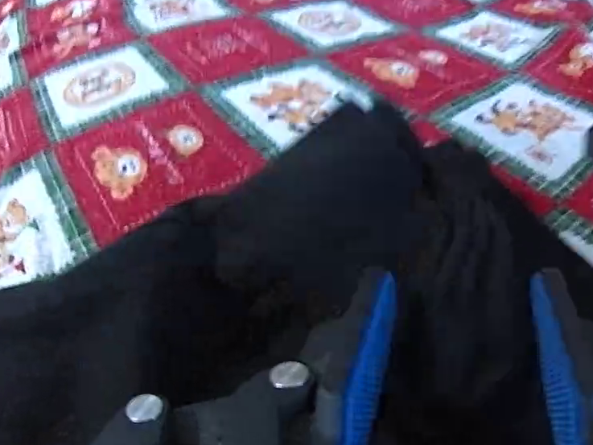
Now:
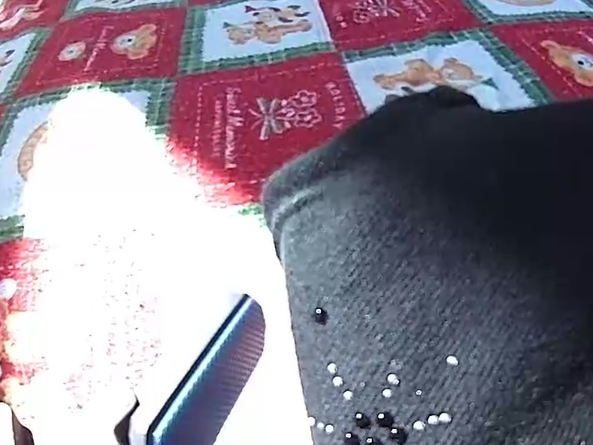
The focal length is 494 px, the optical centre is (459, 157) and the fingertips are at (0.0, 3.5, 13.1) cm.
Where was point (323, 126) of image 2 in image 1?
out of view
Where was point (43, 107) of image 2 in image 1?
out of view
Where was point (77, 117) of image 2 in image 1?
out of view
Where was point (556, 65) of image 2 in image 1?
[97, 181]
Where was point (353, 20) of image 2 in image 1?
out of view
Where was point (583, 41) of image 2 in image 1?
[137, 136]
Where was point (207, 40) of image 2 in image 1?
out of view
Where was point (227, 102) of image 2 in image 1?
out of view
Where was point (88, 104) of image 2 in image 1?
out of view
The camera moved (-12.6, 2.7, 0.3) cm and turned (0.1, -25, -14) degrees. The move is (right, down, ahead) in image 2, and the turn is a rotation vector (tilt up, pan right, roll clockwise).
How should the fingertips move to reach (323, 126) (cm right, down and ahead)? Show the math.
Match in image 1: out of view, so can't triangulate
Depth ≈ 19.6 cm
Right of the camera = (x − centre x) × depth / focal length = (323 − 459) × 19.6 / 494 = -5.4 cm
Down from the camera = (y − centre y) × depth / focal length = (126 − 157) × 19.6 / 494 = -1.2 cm
From the fingertips = (right, down, depth) − fingertips = (-5.4, -1.2, 19.6) − (0.0, 3.5, 13.1) = (-5.4, -4.7, 6.5) cm
If I closed now, would that point be between the fingertips? no
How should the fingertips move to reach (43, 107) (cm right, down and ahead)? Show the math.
Match in image 1: out of view, so can't triangulate
Depth ≈ 17.1 cm
Right of the camera ≈ -19.7 cm
Down from the camera ≈ -2.4 cm
From the fingertips = (right, down, depth) − fingertips = (-19.7, -2.4, 17.1) − (0.0, 3.5, 13.1) = (-19.7, -5.9, 4.0) cm
If I closed now, would that point be between the fingertips? no
